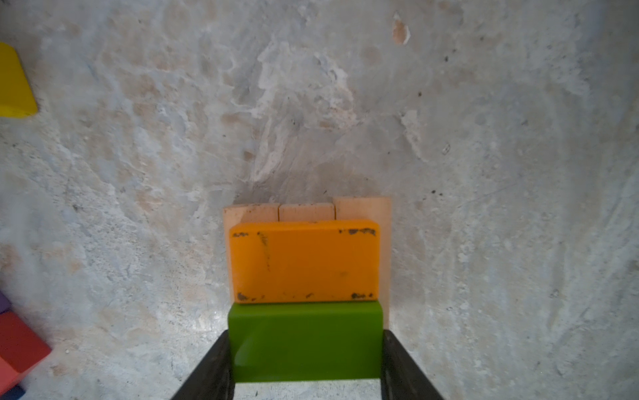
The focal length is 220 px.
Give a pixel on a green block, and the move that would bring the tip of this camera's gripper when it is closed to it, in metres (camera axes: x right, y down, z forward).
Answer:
(306, 341), offset (0.000, -0.006, -0.010)

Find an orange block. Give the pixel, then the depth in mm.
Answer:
[304, 261], 85 mm

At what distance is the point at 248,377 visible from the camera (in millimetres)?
86

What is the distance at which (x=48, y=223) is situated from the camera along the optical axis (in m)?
0.113

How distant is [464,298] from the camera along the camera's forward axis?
120 millimetres

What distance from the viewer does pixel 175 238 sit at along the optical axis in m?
0.114

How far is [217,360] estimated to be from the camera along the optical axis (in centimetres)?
7.5

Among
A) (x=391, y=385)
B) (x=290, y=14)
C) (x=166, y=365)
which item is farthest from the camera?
(x=166, y=365)

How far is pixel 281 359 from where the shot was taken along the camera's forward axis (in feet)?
0.279

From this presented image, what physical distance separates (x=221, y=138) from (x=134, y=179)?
4.7 centimetres

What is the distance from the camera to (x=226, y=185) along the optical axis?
11.1 centimetres

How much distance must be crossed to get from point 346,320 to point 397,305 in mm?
50

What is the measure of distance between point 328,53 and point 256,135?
4.8 cm

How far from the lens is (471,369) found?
0.126m

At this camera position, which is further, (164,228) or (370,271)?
(164,228)

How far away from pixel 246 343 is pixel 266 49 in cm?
11.7

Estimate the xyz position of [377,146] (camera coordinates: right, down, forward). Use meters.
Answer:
(0.034, -0.031, 0.108)

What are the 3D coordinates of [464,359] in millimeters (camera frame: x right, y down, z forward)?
(87, 75, 125)

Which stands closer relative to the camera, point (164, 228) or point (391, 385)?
point (391, 385)
